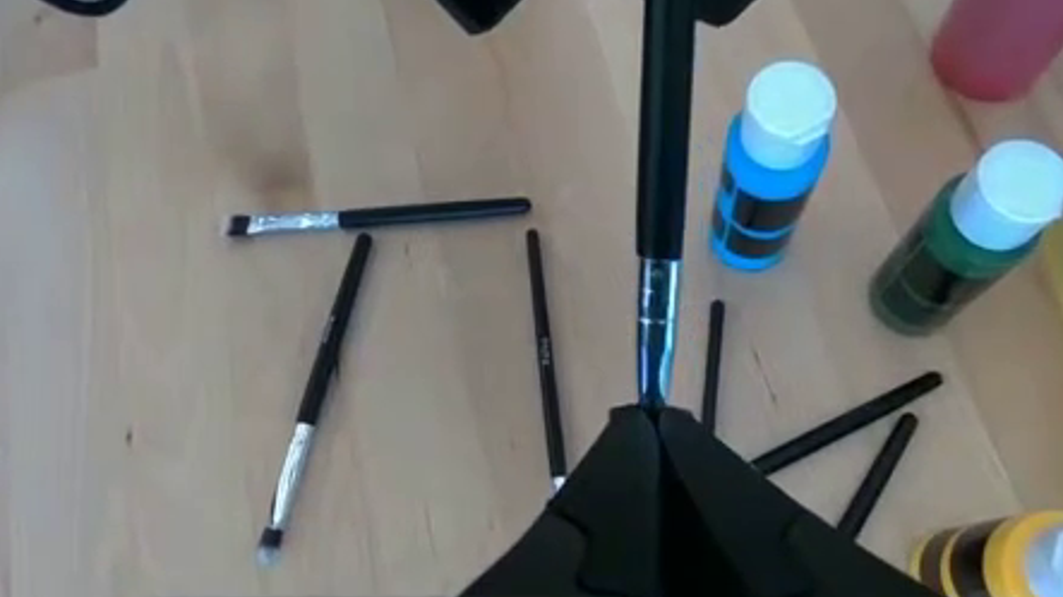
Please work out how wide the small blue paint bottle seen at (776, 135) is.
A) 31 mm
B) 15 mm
A

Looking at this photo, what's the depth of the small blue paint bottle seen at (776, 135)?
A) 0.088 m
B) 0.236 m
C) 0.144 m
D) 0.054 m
B

